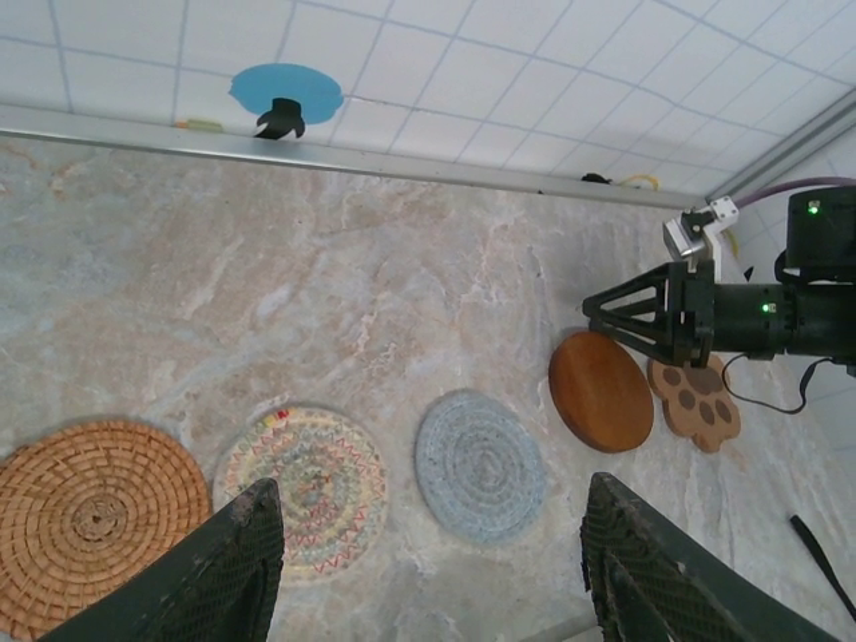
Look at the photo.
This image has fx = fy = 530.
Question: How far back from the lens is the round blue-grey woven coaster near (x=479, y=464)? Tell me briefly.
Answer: Looks like 0.378 m.

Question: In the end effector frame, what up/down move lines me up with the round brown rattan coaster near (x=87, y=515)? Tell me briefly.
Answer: Nudge it 0.137 m down.

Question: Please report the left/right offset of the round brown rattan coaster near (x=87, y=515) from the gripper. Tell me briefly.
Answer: My estimate is 0.176 m to the left.

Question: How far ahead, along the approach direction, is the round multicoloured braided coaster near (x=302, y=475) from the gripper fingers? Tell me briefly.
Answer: The round multicoloured braided coaster near (x=302, y=475): 0.172 m.

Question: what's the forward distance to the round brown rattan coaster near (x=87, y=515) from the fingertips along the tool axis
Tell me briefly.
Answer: Around 0.120 m forward.

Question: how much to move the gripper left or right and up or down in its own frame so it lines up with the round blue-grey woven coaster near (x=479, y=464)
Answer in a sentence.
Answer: It's 0.036 m to the right and 0.191 m down in the gripper's frame.

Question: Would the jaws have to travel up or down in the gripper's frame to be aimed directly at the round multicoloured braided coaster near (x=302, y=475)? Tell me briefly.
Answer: Move down.

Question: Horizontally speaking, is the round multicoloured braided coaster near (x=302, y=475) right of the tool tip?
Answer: no

